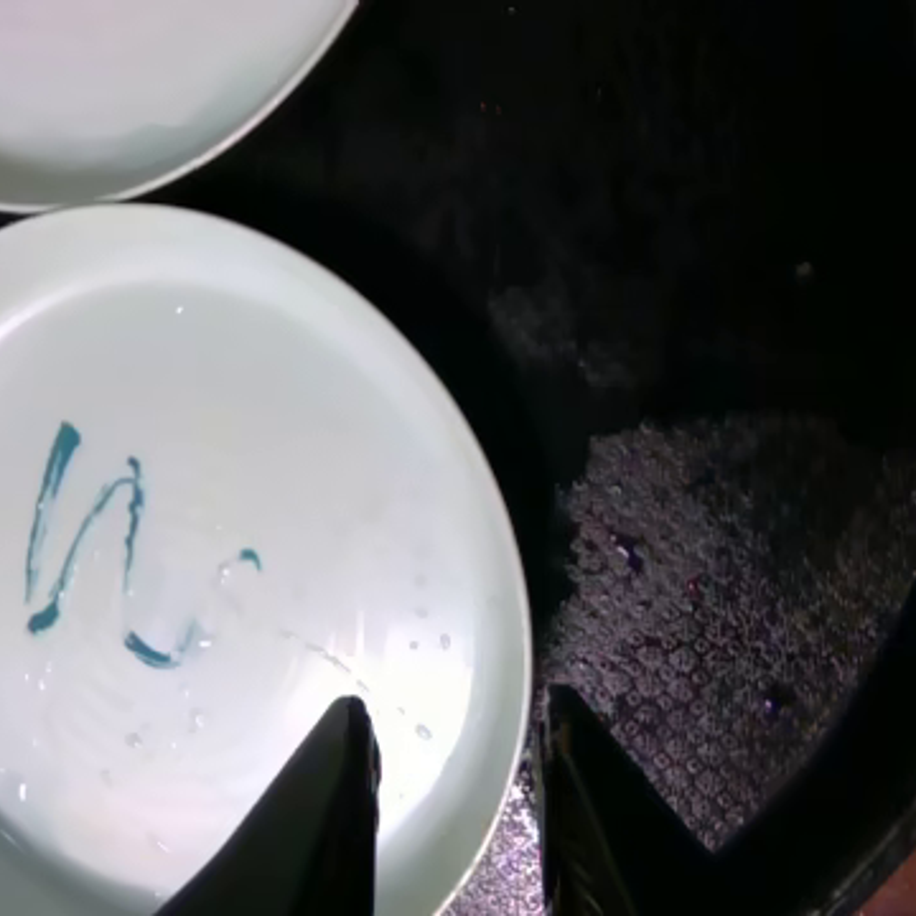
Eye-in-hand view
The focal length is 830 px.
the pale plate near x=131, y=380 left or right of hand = left
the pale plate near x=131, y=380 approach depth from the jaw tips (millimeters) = 110
